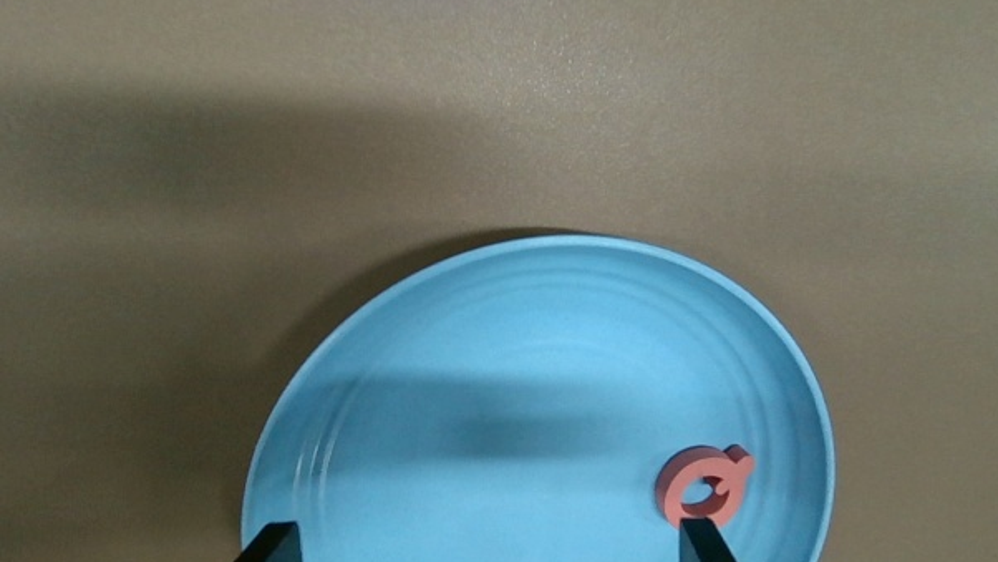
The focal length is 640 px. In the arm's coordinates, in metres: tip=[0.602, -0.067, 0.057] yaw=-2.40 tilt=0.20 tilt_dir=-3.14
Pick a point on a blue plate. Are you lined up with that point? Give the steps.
Blue plate: at (466, 450)
Spot straight below the gripper: (474, 428)
Offset right in the picture ≈ -0.003 m
Offset up in the picture ≈ -0.008 m
Picture right, in the arm's axes = (cos(yaw), sin(yaw)) = (cos(-2.40), sin(-2.40)) = (-0.737, -0.675)
Picture up, in the arm's axes = (-sin(yaw), cos(yaw)) = (0.675, -0.737)
Move = offset right × picture right + offset up × picture up = -0.003 × (-0.737, -0.675) + (-0.008) × (0.675, -0.737) = (-0.003, 0.008) m
Target = tip + move = (0.602, -0.067) + (-0.003, 0.008) = (0.599, -0.059) m
Distance to move = √((-0.003)² + 0.008²) = 0.009 m
Lined up (within 0.02 m)? 0.009 < 0.02, so yes
